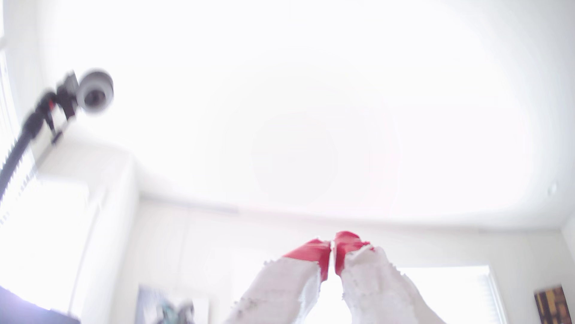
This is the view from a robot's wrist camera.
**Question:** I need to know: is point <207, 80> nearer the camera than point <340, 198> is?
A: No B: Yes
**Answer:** B

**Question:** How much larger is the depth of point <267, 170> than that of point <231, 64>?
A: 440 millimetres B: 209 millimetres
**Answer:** B

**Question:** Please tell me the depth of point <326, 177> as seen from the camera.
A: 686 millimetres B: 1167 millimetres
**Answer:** B

